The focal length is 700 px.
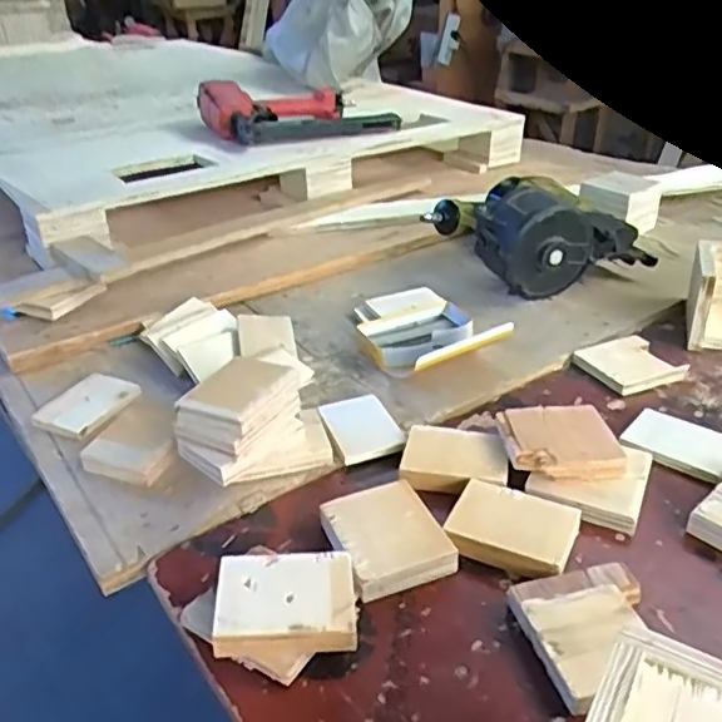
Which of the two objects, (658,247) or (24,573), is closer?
(658,247)

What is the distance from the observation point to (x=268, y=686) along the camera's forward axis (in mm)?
448

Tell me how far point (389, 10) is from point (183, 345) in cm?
117.7

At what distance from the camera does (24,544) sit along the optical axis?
133.3 cm

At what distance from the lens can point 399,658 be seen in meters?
0.46

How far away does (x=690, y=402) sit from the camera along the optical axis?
70.3 centimetres

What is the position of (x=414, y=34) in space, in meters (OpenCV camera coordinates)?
(0.204, -1.251, 2.698)

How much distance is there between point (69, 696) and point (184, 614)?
874 mm

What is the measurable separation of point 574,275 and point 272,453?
493mm

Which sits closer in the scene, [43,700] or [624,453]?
[624,453]

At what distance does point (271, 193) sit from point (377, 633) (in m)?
0.88

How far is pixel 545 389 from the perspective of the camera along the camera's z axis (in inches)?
29.07

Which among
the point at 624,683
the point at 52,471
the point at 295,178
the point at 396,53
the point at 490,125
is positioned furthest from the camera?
the point at 396,53

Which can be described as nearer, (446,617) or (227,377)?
(446,617)

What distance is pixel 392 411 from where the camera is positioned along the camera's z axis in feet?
2.27

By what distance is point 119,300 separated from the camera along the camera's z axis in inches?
33.83

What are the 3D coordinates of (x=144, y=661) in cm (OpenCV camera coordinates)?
(-37.1, 51.5, 120.7)

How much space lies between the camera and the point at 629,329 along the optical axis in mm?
835

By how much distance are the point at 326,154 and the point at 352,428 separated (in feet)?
2.01

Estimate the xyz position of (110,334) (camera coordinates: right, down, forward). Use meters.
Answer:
(-0.294, -0.032, 0.827)

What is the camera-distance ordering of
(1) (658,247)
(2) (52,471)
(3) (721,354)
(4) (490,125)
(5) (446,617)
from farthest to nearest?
1. (4) (490,125)
2. (1) (658,247)
3. (3) (721,354)
4. (2) (52,471)
5. (5) (446,617)

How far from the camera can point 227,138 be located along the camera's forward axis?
1194 mm

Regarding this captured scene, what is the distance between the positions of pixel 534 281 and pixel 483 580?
46.5 cm
